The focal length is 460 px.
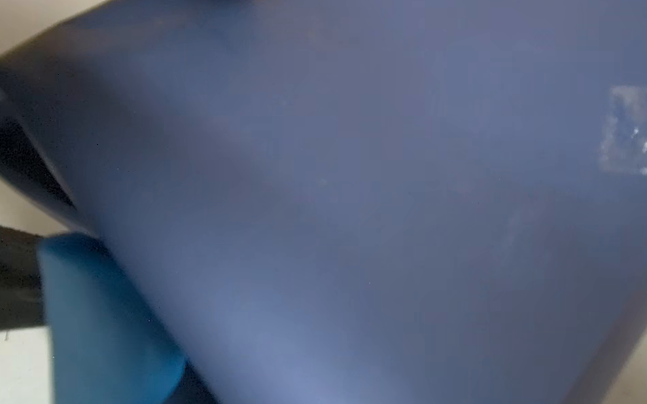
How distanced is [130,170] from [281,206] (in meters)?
0.030

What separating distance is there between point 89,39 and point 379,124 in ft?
0.239

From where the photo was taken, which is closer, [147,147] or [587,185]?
[587,185]

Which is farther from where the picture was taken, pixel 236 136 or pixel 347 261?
pixel 236 136

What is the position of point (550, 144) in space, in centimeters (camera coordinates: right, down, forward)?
(4.1, -1.0, 7.8)

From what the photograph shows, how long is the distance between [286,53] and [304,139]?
0.089 feet

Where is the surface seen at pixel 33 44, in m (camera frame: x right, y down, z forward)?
(-0.064, -0.033, 0.120)

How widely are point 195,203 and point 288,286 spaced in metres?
0.025

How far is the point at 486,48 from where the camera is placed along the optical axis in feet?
0.320

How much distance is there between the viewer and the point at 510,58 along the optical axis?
0.094m

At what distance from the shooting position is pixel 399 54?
102mm

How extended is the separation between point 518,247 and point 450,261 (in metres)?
0.011

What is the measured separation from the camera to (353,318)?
0.063 m

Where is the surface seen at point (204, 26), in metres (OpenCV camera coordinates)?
(-0.027, -0.038, 0.119)

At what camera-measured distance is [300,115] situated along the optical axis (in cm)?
9.4

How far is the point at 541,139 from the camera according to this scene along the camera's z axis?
0.079 meters

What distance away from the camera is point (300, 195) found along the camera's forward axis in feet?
0.264

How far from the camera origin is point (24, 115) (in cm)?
10.7

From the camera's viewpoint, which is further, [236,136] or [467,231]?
[236,136]

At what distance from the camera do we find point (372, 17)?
4.42 inches

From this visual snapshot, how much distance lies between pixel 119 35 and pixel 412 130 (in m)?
0.075
